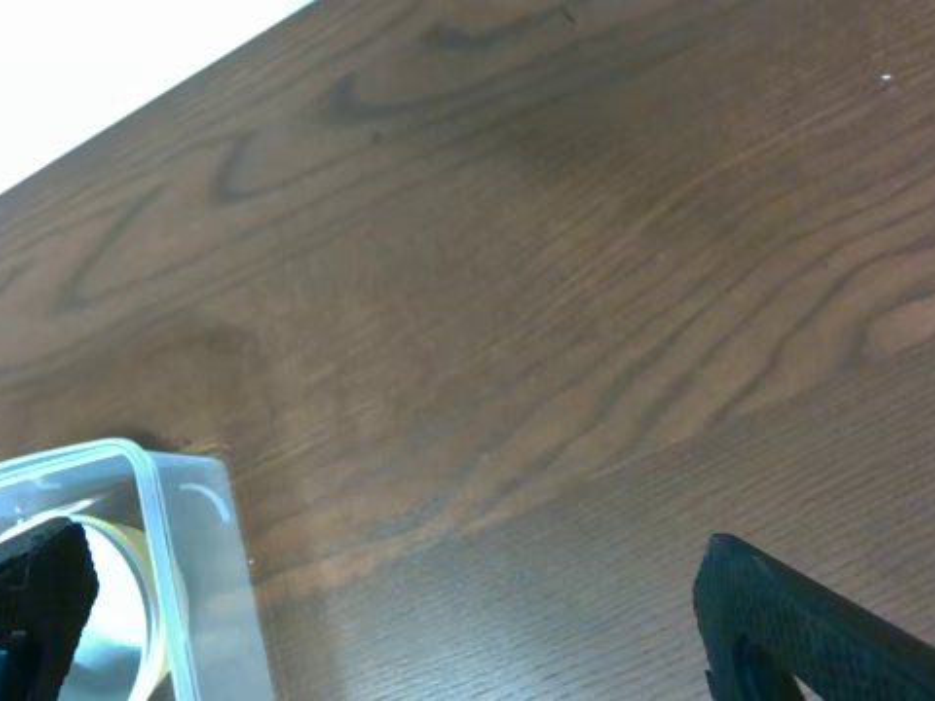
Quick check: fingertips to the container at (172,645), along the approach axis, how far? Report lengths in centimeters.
11.9 centimeters.
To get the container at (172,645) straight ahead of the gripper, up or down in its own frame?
Down.
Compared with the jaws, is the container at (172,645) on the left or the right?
Left.
